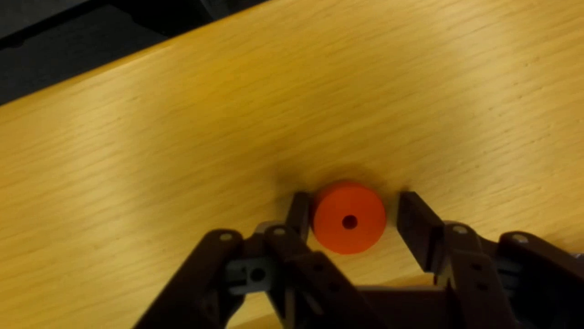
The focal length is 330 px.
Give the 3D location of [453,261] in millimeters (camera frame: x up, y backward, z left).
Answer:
(-27, -97, -47)

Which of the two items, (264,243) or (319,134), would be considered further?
(319,134)

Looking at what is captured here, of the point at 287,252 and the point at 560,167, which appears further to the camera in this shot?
the point at 560,167

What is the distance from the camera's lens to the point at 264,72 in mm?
149

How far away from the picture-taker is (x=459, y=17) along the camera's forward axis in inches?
5.81

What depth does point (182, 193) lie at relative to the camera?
0.531 ft

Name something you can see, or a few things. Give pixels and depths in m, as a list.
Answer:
- orange disc [349,220]: 0.164 m

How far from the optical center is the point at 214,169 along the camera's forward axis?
0.523ft

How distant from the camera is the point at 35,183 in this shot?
15.6 cm

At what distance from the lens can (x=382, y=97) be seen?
0.15m

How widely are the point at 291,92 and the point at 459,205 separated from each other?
0.340 feet

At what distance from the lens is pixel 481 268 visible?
0.10 meters

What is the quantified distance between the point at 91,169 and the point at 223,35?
3.43 inches

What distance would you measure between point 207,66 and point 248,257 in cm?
8.6

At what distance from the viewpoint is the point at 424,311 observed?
8.7 cm

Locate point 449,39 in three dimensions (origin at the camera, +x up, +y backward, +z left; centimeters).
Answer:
(5.7, -15.0, -7.0)

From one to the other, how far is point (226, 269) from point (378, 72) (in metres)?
0.11

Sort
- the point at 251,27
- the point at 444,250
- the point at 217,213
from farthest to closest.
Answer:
the point at 217,213, the point at 251,27, the point at 444,250
